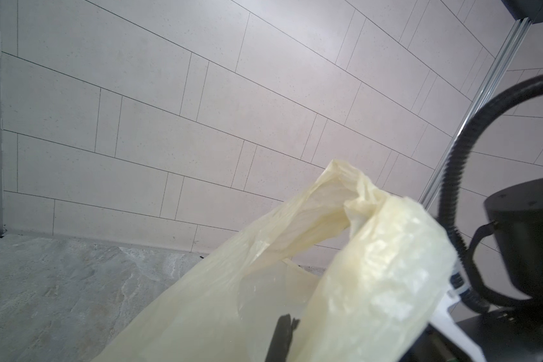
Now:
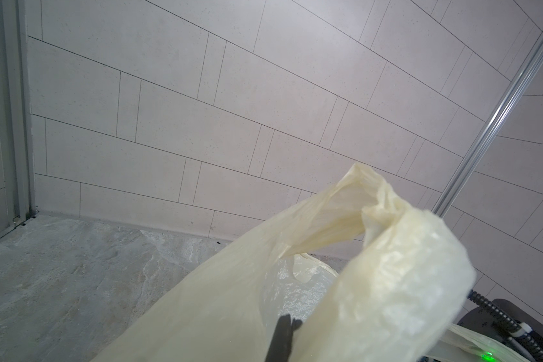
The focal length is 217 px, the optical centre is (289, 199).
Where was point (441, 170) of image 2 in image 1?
[415, 181]
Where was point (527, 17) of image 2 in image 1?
[481, 46]
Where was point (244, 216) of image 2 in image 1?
[227, 230]
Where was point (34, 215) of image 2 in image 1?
[1, 235]
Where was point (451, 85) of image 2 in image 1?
[420, 103]
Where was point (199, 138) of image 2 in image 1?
[181, 153]
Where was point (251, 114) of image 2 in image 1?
[234, 130]
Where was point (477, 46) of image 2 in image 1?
[441, 70]
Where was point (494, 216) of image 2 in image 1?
[464, 223]
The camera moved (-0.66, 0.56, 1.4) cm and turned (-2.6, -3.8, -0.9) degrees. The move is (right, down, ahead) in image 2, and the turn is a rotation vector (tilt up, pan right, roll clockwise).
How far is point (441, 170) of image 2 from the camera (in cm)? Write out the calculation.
Same point in image 1: (415, 181)
Lens distortion: small
With the camera's turn undone = (415, 181) rotated by (2.6, 3.8, 0.9) degrees = (436, 172)
Disparity in x = 436 - 441 = -5 px, too small to triangulate
Estimated depth ≈ 77.5 cm
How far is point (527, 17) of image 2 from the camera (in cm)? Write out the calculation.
Same point in image 1: (481, 46)
Lens distortion: small, but non-square pixels can throw off triangulation
Estimated depth ≈ 62.9 cm
